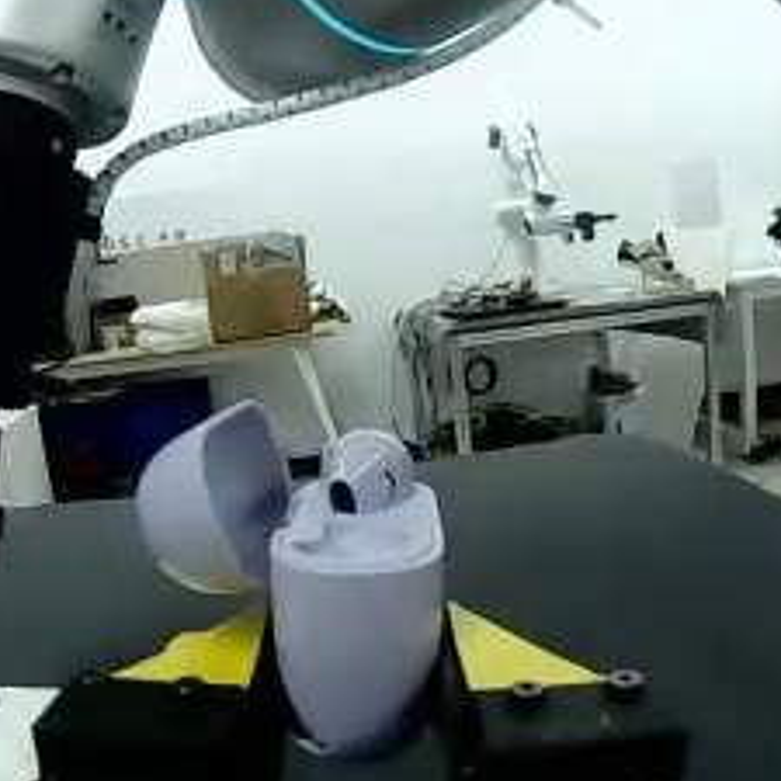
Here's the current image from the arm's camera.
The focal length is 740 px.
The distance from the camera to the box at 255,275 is 246 cm.
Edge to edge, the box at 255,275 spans 35 cm.
